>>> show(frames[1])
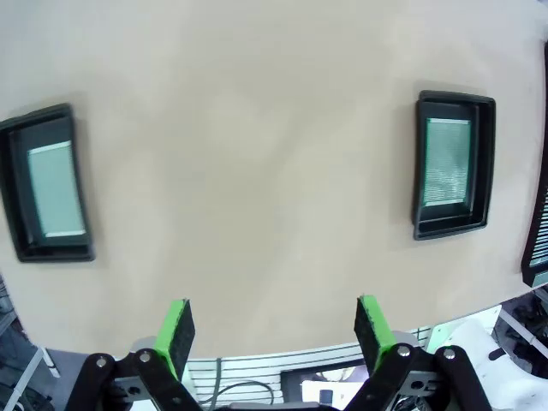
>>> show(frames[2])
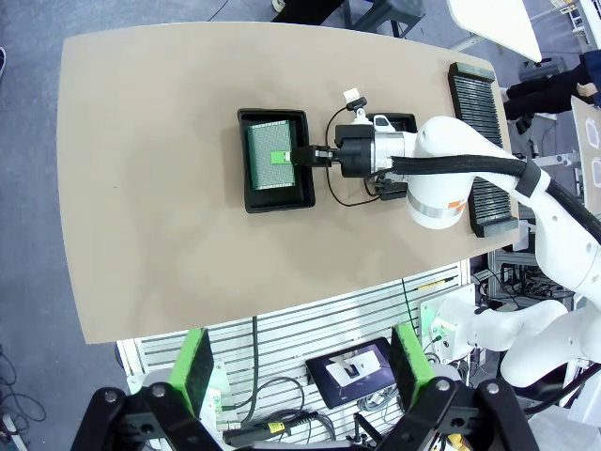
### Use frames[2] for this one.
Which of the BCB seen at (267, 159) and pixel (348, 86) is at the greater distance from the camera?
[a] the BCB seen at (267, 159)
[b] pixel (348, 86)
b

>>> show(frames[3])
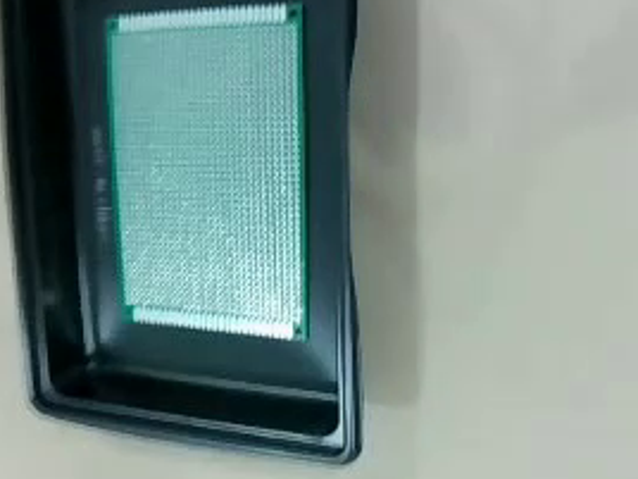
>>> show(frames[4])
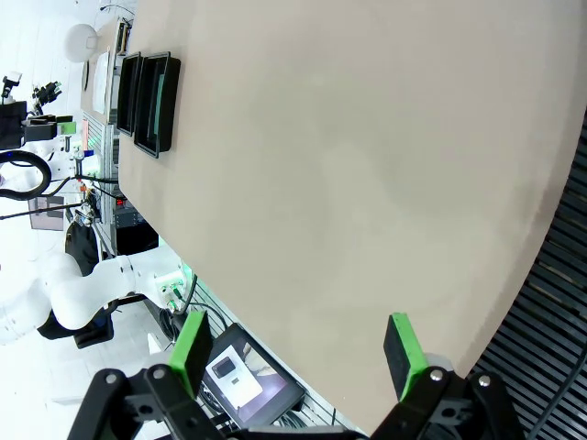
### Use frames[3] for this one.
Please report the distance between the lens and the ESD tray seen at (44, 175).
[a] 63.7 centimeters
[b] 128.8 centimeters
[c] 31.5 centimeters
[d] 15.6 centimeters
c

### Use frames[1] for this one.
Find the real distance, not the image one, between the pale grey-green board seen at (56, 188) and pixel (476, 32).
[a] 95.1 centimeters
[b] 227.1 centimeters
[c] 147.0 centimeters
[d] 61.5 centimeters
d

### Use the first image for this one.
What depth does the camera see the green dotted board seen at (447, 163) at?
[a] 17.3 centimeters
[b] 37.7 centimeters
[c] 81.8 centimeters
b

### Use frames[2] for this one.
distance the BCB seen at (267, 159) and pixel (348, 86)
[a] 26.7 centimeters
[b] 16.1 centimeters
a

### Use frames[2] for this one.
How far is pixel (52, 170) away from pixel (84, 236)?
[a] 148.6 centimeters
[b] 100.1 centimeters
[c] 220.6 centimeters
b

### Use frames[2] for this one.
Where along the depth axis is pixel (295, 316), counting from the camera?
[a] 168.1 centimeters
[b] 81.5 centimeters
b

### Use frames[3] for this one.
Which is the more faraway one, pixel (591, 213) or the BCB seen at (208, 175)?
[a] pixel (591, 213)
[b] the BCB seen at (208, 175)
b

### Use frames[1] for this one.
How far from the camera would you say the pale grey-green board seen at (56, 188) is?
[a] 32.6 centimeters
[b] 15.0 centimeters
a

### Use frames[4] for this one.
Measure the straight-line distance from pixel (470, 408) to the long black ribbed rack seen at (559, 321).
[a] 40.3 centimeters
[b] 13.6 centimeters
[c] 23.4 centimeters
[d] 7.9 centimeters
b

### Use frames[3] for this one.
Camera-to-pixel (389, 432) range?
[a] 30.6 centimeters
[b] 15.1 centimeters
a

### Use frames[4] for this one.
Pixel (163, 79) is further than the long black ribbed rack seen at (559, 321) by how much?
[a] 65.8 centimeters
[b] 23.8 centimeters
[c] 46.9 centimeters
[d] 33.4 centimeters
d

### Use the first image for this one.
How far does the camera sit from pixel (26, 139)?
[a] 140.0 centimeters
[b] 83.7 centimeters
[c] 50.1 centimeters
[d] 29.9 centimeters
d

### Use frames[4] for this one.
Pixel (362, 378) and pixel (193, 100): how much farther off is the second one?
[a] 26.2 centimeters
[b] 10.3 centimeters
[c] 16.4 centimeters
c

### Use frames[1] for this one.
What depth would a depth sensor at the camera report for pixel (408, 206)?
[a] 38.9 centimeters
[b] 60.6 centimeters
a

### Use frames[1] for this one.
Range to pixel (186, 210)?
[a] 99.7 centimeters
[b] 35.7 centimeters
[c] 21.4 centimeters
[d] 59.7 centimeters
b

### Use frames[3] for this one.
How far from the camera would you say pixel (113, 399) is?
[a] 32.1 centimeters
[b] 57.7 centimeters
a

